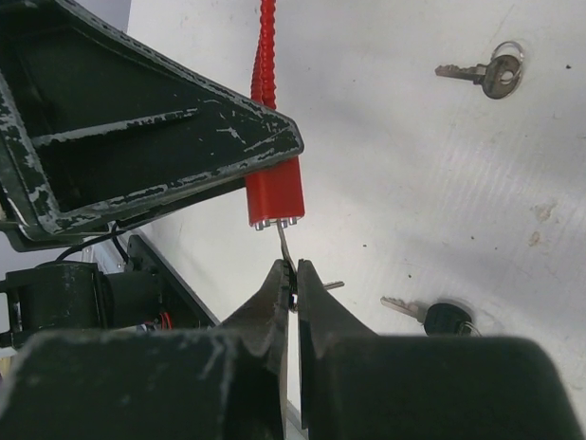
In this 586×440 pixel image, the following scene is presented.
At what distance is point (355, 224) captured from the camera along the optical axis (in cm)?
23.8

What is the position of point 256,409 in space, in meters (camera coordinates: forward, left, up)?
(0.048, 0.005, -0.025)

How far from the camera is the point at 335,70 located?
0.249 metres

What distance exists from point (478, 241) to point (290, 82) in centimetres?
17.7

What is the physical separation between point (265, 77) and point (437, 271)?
0.446 feet

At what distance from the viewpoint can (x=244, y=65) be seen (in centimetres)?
32.1

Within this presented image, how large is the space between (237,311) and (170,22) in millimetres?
427

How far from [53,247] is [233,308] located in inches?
8.80

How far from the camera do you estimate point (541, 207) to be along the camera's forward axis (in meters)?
0.164

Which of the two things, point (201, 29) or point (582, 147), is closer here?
point (582, 147)

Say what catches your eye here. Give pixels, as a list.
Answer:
- small silver key (285, 247)

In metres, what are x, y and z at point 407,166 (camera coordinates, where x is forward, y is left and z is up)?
(0.212, -0.066, 0.031)

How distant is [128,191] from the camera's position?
115 millimetres

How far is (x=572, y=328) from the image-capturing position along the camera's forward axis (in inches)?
6.14

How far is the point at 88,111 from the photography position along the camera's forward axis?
0.113m

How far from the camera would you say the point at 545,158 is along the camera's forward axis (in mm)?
163

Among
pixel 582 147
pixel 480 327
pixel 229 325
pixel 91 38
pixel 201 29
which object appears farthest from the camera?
pixel 201 29

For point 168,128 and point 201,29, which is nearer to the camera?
point 168,128
